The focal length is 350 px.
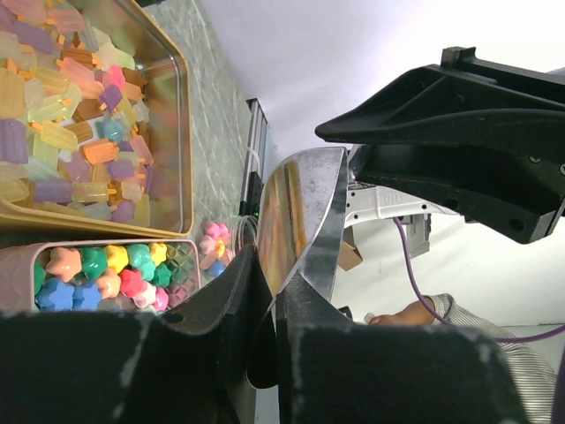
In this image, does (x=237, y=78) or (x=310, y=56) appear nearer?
(x=310, y=56)

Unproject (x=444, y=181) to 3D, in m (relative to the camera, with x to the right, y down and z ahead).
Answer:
(0.091, -0.018, 0.191)

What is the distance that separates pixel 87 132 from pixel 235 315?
0.253 meters

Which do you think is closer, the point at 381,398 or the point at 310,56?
the point at 381,398

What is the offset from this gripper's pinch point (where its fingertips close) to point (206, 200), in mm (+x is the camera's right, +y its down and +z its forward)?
(-97, -36, 325)

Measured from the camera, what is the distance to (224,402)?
2.40 inches

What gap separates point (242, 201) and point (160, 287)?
30.6cm

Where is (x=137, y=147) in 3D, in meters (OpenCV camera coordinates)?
(-0.134, -0.062, 0.321)

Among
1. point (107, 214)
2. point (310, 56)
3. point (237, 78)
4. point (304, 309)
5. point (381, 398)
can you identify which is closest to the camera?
point (381, 398)

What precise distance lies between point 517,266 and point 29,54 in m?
1.700

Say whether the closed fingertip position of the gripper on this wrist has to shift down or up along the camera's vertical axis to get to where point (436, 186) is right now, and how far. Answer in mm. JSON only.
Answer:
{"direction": "up", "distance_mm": 33}

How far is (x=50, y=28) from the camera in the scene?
238mm

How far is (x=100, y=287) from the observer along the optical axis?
256mm

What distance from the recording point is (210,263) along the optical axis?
44.0 cm

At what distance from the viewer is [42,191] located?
0.220 m

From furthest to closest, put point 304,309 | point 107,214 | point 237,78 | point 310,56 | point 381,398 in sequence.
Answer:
point 237,78
point 310,56
point 107,214
point 304,309
point 381,398

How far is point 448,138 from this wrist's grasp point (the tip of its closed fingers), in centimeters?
10.7

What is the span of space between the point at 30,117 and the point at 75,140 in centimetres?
3.7

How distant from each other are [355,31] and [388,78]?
0.435 ft

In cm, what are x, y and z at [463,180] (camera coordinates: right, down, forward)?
(10.0, -1.8, 18.9)

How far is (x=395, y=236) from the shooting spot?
141.3 centimetres

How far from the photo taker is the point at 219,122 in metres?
0.553

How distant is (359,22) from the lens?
0.617 metres

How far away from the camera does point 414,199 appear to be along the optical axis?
50.8 centimetres

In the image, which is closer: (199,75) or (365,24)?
(199,75)

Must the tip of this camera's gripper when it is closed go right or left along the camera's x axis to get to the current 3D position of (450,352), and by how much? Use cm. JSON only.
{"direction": "right", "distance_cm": 2.2}

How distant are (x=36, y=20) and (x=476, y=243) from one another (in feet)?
4.804
